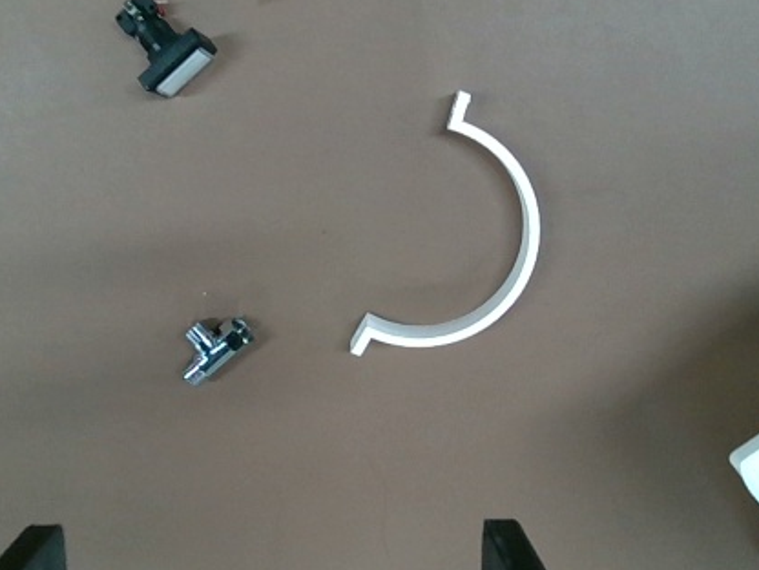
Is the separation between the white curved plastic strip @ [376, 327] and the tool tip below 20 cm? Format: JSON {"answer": false}
